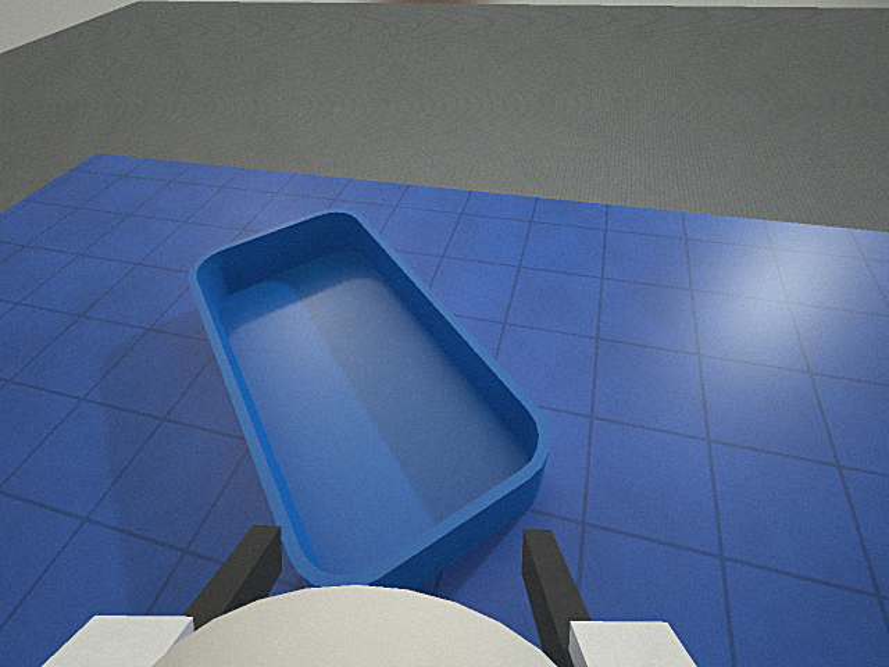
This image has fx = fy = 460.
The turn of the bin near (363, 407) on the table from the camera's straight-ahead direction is 29 deg.
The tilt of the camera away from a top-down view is 42 deg.
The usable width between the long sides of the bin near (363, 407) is 3.9 in.
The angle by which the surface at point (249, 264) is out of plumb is 0 deg.
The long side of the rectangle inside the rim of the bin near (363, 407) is 8.2 in.
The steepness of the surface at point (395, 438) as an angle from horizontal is 0 deg.
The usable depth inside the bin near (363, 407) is 1.2 in.
